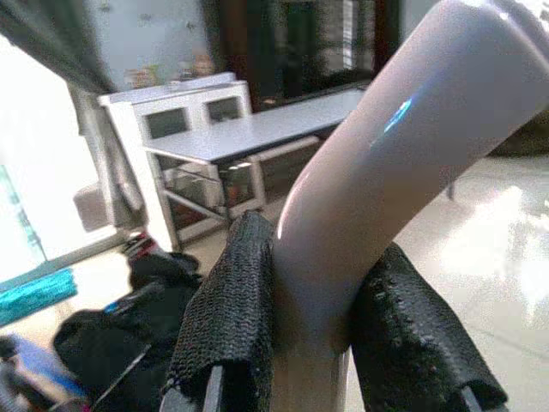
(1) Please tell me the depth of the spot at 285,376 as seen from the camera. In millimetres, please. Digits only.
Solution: 81
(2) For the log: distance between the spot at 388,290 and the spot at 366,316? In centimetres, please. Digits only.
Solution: 0.7
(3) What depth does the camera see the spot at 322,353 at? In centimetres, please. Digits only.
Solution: 7.6
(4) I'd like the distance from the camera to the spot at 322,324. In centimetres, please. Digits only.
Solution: 7.3
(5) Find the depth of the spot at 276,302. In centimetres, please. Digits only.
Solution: 7.4
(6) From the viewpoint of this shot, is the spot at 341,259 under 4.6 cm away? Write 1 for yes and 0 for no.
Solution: 0
